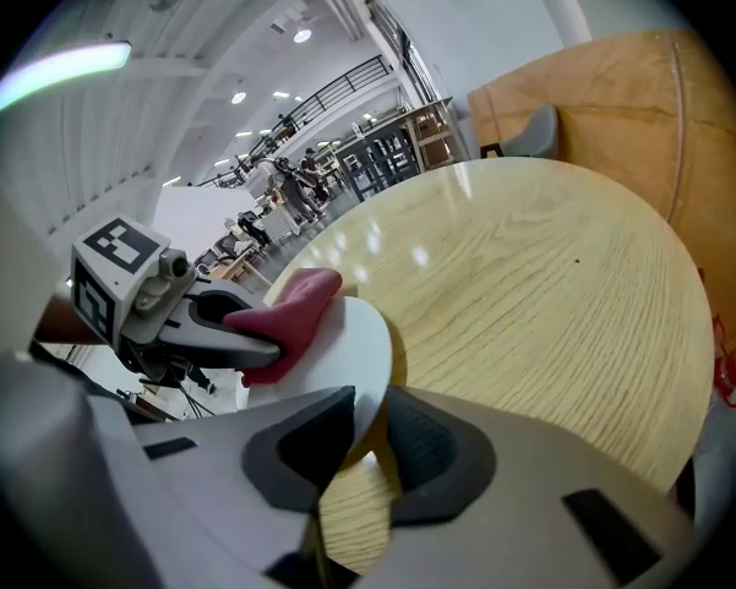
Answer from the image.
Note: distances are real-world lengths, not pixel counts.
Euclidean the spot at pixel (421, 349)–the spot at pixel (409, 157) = 2365 mm
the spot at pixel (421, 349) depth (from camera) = 118 mm
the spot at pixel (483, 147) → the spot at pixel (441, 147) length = 2148 mm
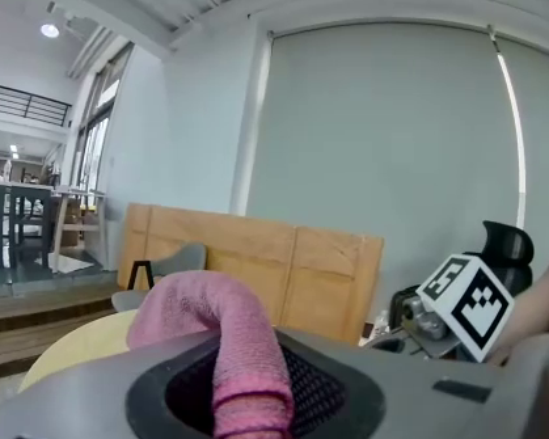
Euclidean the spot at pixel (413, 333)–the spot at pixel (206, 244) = 1177 mm
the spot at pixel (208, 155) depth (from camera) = 1308 mm
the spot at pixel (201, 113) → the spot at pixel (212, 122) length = 178 mm
